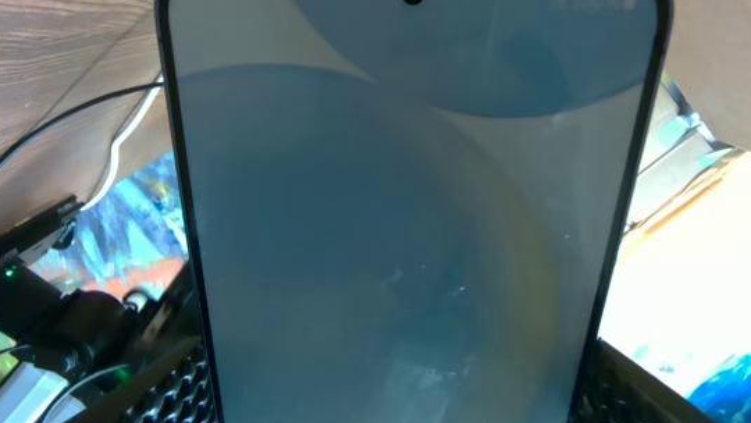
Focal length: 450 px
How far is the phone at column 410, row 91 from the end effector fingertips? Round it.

6 cm

